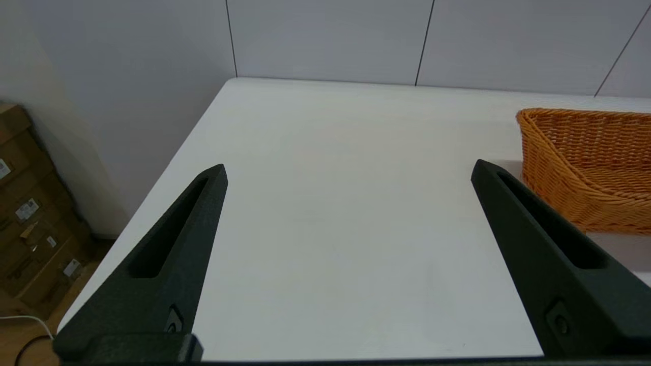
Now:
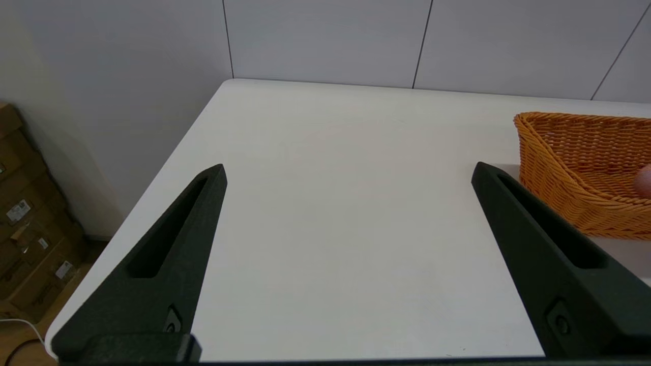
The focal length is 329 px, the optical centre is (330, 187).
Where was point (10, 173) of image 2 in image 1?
[19, 172]
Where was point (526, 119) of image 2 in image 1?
[528, 115]
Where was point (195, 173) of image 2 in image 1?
[196, 173]
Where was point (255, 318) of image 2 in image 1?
[257, 314]
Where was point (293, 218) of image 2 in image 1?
[295, 216]
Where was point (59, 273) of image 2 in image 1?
[67, 271]
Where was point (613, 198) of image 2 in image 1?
[615, 193]
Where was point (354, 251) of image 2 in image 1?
[356, 248]
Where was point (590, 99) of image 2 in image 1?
[594, 95]
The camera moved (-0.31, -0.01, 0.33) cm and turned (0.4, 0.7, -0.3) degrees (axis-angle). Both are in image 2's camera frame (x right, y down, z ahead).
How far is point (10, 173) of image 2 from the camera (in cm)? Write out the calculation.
In image 1: (19, 172)
Lens distortion: small
Corrected for the turn = (19, 172) rotated by (-0.4, -0.7, 0.3) degrees = (11, 172)
Shift in x = 11 − 10 = 1 px, too small to triangulate
Depth ≈ 82.8 cm
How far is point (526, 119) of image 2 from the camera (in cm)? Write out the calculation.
In image 1: (528, 115)
Lens distortion: small
Corrected for the turn = (528, 115) rotated by (-0.4, -0.7, 0.3) degrees = (523, 119)
Shift in x = 523 − 526 = -3 px, too small to triangulate
Depth ≈ 45.0 cm
